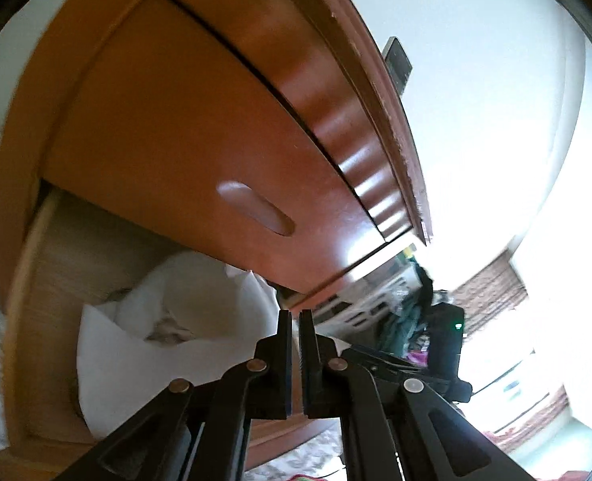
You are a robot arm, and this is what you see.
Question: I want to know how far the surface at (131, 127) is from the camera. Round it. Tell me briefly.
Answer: About 0.12m from the camera.

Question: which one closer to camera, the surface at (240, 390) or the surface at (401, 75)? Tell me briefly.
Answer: Should be the surface at (240, 390).

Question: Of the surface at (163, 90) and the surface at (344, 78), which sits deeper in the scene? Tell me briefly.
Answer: That's the surface at (344, 78).

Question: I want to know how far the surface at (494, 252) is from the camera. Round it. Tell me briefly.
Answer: It's roughly 2.37m from the lens.

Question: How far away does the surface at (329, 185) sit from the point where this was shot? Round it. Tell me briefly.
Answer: It's roughly 0.22m from the lens.

